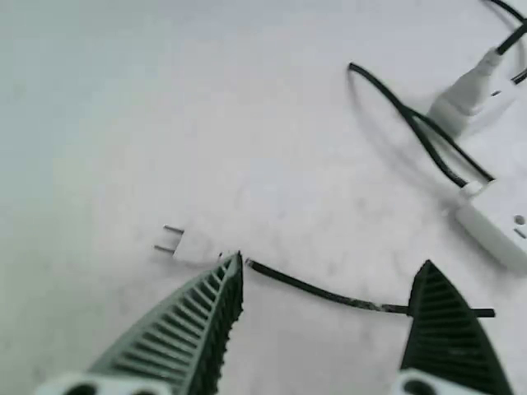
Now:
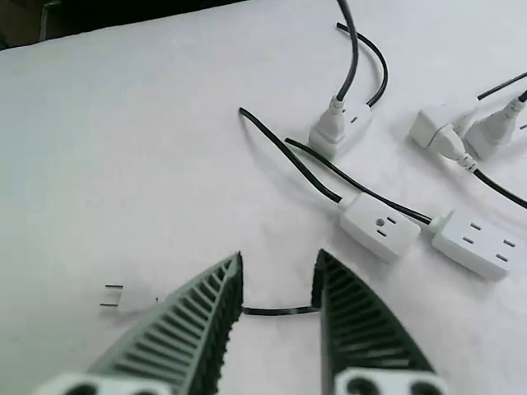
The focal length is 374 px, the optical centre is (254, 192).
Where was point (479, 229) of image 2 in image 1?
out of view
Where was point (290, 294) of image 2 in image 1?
[381, 286]
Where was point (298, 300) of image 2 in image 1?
[391, 296]
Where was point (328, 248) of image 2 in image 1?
[436, 244]
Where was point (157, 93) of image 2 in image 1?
[257, 34]
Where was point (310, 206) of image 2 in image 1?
[421, 187]
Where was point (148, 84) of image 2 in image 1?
[249, 23]
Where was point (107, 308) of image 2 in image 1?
[162, 253]
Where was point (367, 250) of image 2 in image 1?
[489, 254]
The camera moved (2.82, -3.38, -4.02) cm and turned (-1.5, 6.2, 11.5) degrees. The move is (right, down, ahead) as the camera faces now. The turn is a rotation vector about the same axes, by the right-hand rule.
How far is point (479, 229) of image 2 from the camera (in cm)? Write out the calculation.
In image 1: out of view, so can't triangulate
Depth ≈ 23.5 cm
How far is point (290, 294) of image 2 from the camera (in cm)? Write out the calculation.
In image 1: (381, 286)
Lens distortion: small
Corrected for the turn = (381, 286) rotated by (1.5, -6.2, -11.5) degrees = (351, 251)
Parallax in x = 351 − 290 = 61 px
Pixels from centre = 351 − 254 = 97 px
Depth = (focal length × move right − pixels from centre × move ahead) / parallax = (374 × 2.82 − 97 × (-4.02)) / 61 = (1054.68 − (-389.94)) / 61 = 1444.62 / 61 = 23.7 cm
